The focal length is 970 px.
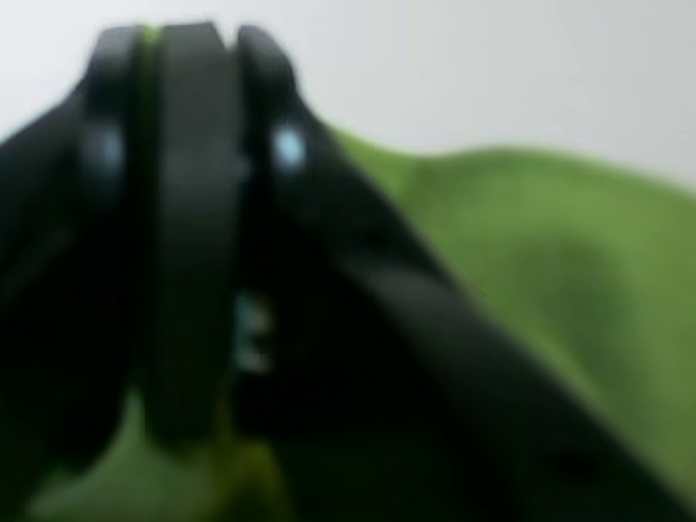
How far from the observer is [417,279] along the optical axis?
86 millimetres

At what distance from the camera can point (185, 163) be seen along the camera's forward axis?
9.5 centimetres

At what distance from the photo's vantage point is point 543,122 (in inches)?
5.58

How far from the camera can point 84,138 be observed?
94mm

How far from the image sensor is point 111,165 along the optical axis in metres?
0.10

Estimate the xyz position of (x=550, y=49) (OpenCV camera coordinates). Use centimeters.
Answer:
(2.8, -3.1, 14.3)

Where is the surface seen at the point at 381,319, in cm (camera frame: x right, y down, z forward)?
(0.2, 0.4, 8.1)

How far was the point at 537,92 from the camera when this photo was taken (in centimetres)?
14.2

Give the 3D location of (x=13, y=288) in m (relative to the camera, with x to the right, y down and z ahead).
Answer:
(-0.028, 0.002, 0.079)

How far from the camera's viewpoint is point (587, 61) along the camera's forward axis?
145 millimetres

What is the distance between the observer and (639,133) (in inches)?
5.78

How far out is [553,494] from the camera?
6.7 cm
